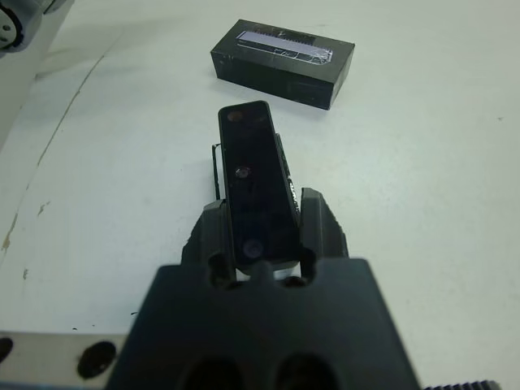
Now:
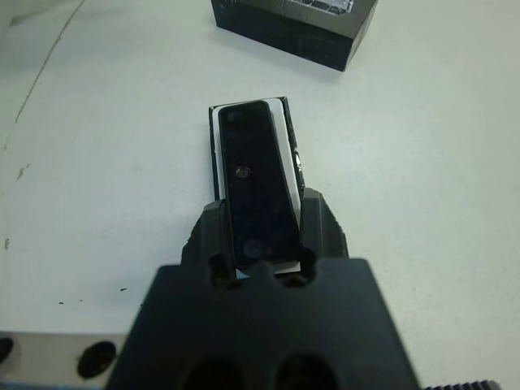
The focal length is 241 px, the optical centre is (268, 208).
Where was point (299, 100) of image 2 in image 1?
[290, 135]
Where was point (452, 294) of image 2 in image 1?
[446, 305]
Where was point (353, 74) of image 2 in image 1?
[337, 111]
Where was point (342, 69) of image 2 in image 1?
[327, 108]
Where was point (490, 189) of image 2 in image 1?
[471, 205]
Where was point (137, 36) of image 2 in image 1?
[148, 88]
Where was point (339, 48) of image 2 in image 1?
[322, 91]
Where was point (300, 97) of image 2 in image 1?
[291, 133]
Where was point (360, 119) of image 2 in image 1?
[346, 149]
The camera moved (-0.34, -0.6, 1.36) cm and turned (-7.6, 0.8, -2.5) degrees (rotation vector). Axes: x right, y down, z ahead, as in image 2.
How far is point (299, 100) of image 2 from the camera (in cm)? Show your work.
Same point in image 1: (290, 135)
Lens distortion: small
With the camera's turn undone = (290, 135) rotated by (7.6, -0.8, 2.5) degrees = (292, 100)
Disparity in x = 292 - 299 = -7 px, too small to triangulate
Depth: about 17.4 cm
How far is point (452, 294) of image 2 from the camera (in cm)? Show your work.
Same point in image 1: (446, 305)
Lens distortion: small
With the camera's turn undone = (446, 305) rotated by (7.6, -0.8, 2.5) degrees = (430, 276)
Disparity in x = 430 - 452 = -22 px
Pixels from centre = 430 - 268 = 162 px
Depth = (focal length * move right - pixels from centre * move ahead) / disparity = (241 * (-0.34) - 162 * 1.36) / (-22) = (-81.94 - 220.32) / (-22) = -302.26 / (-22) = 13.7 cm
